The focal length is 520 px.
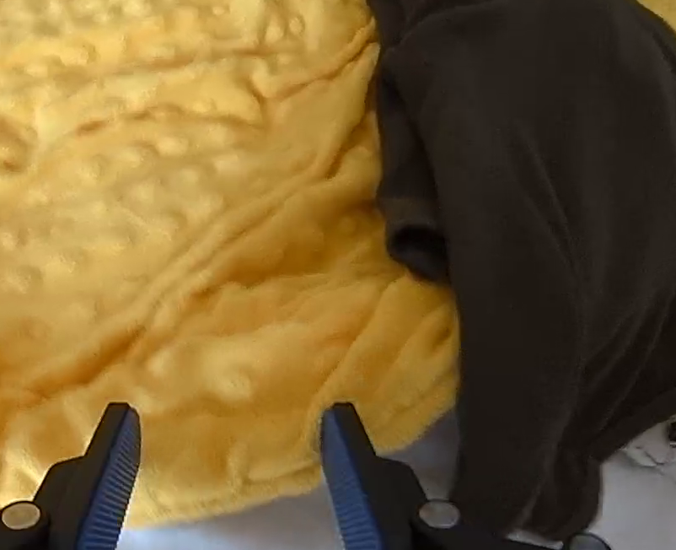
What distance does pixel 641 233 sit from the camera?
0.154 meters

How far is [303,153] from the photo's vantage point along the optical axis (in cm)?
20.3

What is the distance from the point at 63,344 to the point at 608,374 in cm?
18.2

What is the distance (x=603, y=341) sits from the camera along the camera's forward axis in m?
0.144

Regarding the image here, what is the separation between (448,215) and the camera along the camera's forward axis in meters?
0.158

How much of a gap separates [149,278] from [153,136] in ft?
0.215

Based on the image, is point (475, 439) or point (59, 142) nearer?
point (475, 439)

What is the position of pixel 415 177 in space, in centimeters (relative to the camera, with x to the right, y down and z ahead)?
(2.8, -3.4, 17.8)

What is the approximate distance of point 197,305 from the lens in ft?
0.525

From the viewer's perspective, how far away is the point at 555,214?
14.8cm

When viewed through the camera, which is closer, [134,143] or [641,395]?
[641,395]

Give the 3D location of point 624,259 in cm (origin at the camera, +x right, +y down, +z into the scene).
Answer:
(9.3, -0.5, 14.9)

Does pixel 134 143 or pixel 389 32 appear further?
pixel 389 32

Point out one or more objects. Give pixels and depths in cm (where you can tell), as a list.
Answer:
- dark brown garment (589, 179)
- yellow blanket (83, 128): 18.8 cm

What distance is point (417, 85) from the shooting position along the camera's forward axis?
0.195 metres

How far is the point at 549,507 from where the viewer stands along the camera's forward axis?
14.9cm

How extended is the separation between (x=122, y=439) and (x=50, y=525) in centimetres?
3.1

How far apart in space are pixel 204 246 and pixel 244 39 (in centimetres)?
11.2
